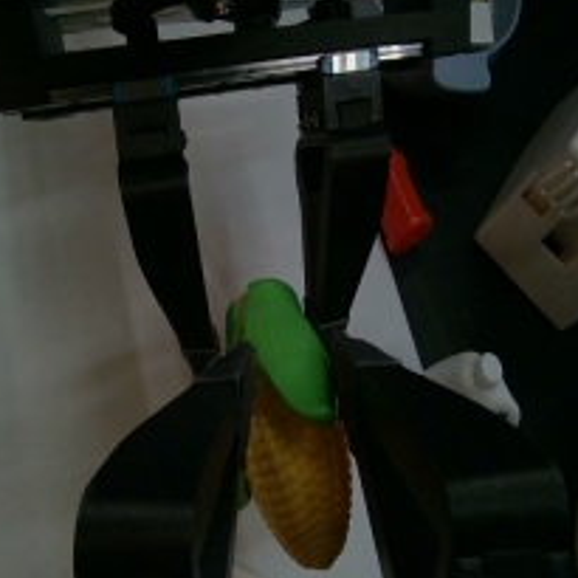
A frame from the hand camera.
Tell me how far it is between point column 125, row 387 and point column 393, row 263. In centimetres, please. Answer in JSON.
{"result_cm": 15.9}
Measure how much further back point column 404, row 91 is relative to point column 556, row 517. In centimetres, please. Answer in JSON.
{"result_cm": 20.3}
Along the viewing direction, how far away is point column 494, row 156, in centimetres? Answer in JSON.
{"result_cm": 29.4}
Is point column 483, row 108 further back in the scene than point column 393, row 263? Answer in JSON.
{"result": true}
